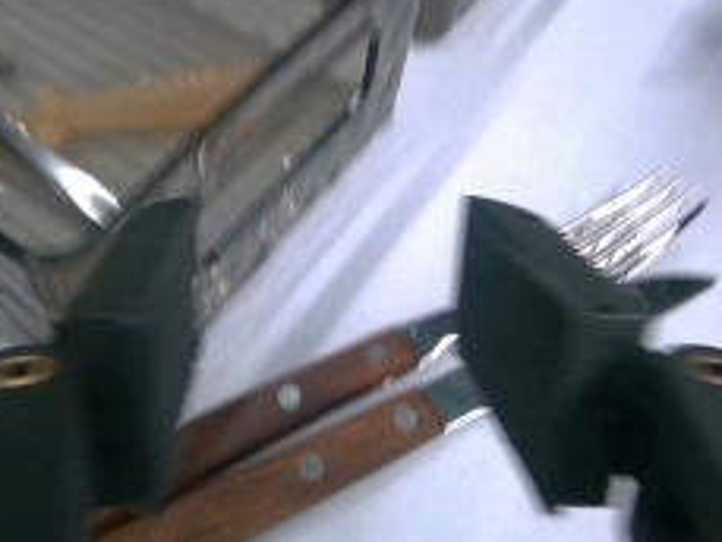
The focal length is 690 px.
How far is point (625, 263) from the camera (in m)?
0.22
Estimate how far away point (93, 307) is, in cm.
7.2
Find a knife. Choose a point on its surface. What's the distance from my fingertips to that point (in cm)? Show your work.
Where the fingertips would meet: at (326, 252), depth ~ 11.4 cm
Knife: at (275, 486), depth ~ 16.3 cm
Ahead = object depth - fingertip depth = 16.3 - 11.4 = 4.9 cm
Right of the fingertips ~ -0.8 cm
Down from the fingertips ~ 5.9 cm
Distance = sqrt(ahead**2 + right**2 + down**2) = sqrt(4.9**2 + (-0.8)**2 + 5.9**2) = 7.7 cm
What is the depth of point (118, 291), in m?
0.08
